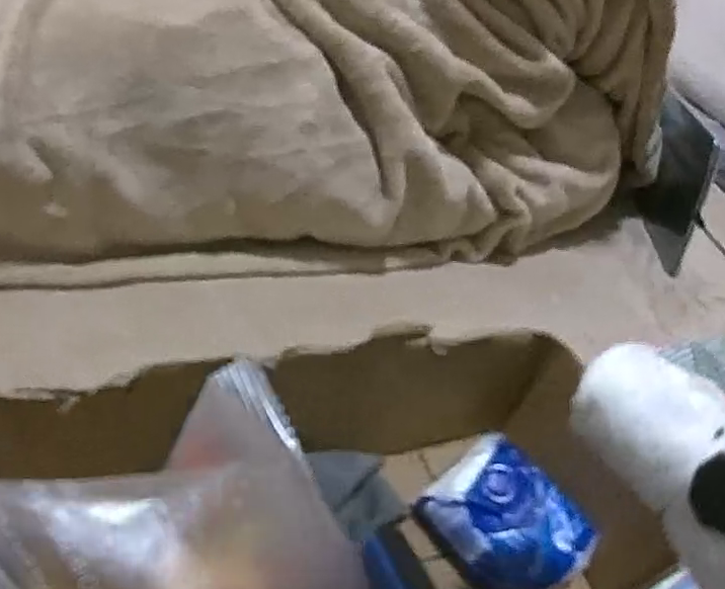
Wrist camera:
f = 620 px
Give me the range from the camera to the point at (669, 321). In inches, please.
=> 22.2 in.
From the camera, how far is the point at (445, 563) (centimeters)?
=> 24.1 cm.
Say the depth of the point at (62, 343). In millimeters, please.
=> 315 mm.
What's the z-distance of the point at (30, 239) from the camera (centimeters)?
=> 33.0 cm.
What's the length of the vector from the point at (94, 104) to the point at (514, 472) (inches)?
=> 11.4 in.
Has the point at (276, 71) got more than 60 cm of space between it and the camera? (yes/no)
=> No.
